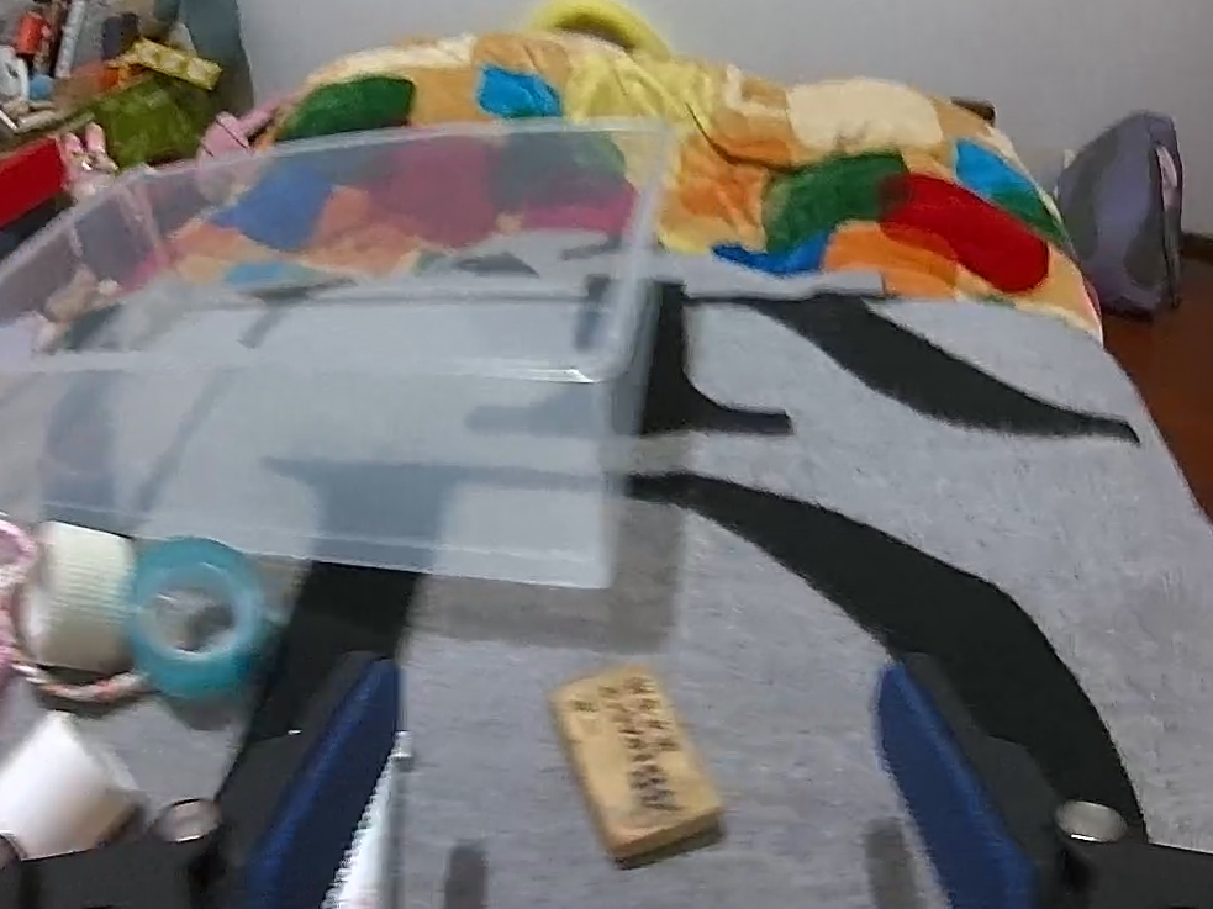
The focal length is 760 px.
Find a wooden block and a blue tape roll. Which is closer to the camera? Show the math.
Wooden block: pixel (637, 760), depth ≈ 14.7 cm
Blue tape roll: pixel (199, 618), depth ≈ 19.0 cm
Depths: 14.7 < 19.0
Closer: wooden block
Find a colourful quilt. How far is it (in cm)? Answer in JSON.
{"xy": [773, 149], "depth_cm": 74.9}
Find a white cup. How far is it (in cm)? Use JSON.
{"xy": [45, 791], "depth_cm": 12.0}
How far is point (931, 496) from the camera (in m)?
0.209
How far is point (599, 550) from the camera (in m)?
0.185
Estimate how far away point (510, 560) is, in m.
0.191
